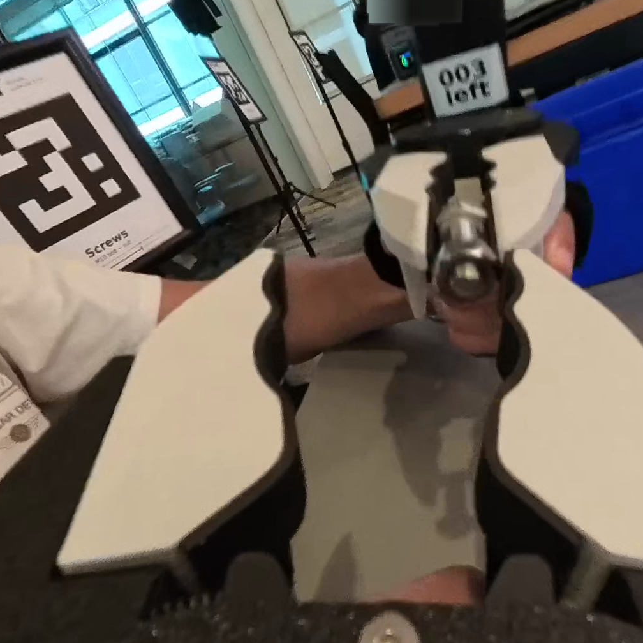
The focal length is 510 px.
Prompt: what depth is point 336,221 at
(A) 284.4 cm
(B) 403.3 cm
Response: B

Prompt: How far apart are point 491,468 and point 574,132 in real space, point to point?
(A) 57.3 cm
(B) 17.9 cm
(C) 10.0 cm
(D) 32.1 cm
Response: B

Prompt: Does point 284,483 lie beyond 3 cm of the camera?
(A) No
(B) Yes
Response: B

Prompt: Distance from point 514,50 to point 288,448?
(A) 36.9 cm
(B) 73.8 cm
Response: B

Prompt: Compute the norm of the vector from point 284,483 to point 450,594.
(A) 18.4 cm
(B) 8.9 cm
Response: A

